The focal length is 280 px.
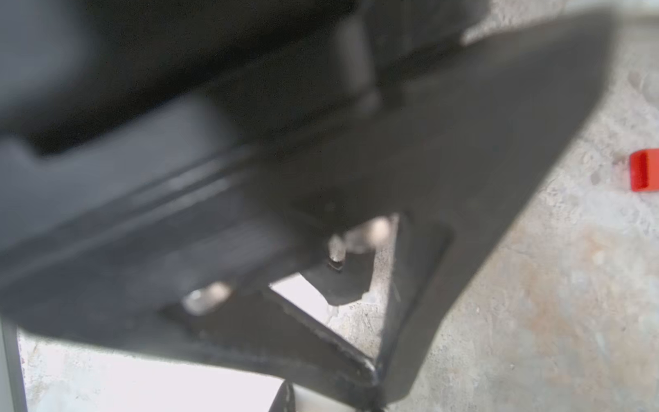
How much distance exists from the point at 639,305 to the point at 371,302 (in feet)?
0.405

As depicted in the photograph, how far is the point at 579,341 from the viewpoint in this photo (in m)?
0.125

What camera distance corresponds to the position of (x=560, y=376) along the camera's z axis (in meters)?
0.123

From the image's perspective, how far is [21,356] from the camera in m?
0.130

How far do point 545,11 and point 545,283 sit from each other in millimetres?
123

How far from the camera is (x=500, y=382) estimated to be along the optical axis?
0.404 ft

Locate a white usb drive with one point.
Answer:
(321, 400)

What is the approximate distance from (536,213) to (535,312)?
1.70 inches

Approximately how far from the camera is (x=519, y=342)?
0.411 feet

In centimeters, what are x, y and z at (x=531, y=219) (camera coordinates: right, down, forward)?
(9.6, 0.7, 13.3)

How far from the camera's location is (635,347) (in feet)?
0.407

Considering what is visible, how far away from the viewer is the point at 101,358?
12.8cm

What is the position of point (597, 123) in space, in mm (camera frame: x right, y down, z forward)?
(127, -36, 138)

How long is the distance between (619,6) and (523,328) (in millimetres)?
151

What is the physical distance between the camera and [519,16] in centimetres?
14.6
